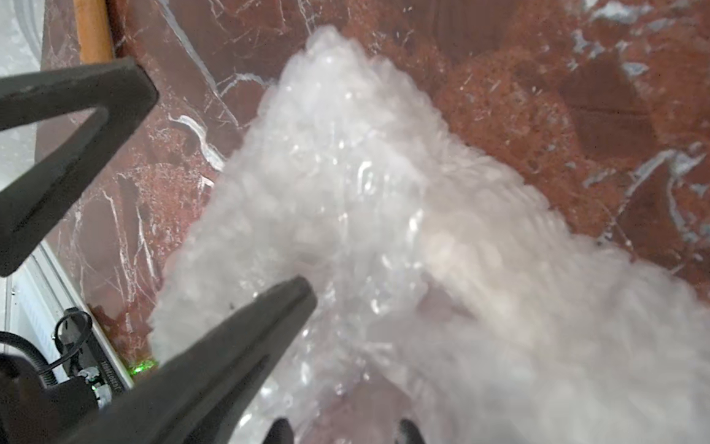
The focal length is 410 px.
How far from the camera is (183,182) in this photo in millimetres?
282

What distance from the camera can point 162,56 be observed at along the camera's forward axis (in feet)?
0.92

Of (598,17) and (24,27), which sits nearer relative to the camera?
(598,17)

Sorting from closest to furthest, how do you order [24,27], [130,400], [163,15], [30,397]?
1. [130,400]
2. [30,397]
3. [163,15]
4. [24,27]

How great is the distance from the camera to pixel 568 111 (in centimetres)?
14.0

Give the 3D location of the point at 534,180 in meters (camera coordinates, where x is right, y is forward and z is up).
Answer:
(0.063, 0.148, 0.014)

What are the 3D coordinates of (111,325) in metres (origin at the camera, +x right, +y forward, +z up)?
(-0.228, 0.382, -0.088)

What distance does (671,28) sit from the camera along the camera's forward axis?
4.78 inches

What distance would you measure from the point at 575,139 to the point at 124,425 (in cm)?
14.4

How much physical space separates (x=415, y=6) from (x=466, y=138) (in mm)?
55

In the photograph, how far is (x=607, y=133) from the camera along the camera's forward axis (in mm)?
134

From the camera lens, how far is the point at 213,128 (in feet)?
0.84

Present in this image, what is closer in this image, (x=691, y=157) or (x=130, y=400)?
(x=130, y=400)

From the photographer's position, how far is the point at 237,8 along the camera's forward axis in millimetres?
229

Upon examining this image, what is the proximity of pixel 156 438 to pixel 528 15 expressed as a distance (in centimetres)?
15.5

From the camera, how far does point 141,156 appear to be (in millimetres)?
314

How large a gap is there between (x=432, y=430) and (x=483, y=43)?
0.12 meters
